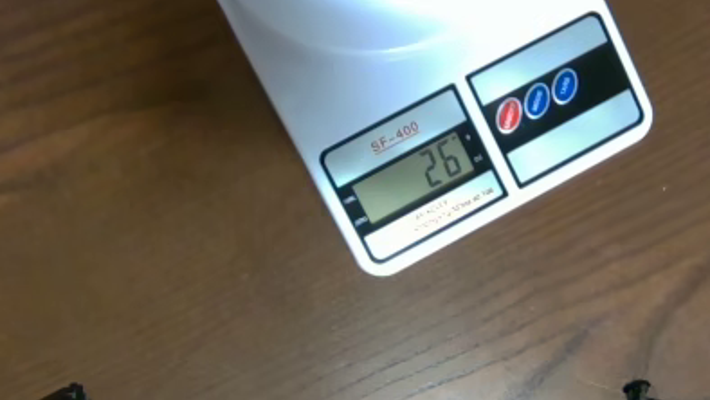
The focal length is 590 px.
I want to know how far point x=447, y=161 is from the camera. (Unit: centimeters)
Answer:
25.8 cm
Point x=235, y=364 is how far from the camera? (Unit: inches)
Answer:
10.5 in
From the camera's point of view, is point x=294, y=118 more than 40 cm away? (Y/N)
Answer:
N
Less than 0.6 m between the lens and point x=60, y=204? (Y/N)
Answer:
Y
